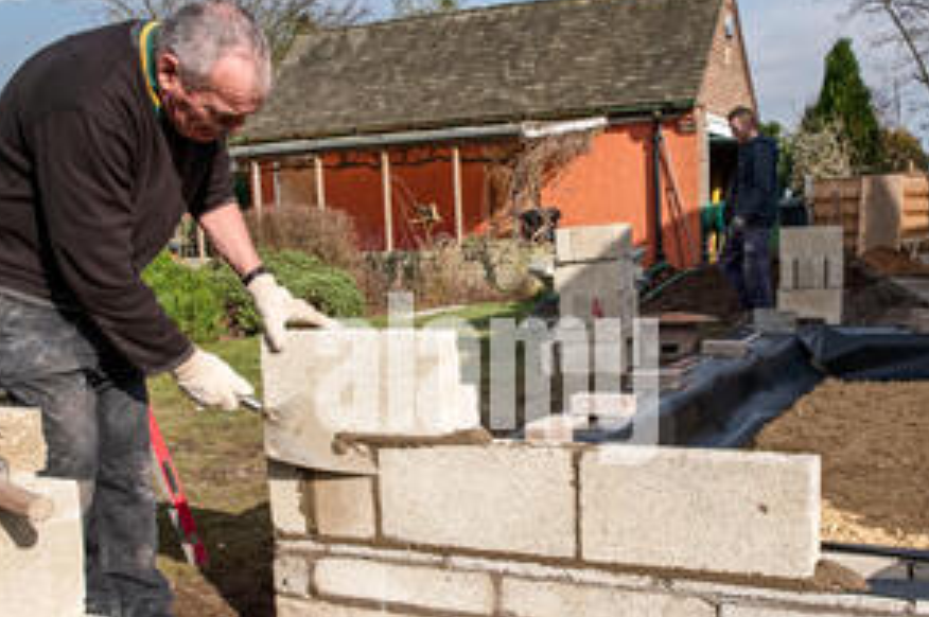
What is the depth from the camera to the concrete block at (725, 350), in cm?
637.9
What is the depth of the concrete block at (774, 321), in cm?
771.9
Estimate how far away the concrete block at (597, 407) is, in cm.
437.1
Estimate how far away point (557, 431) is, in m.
3.238
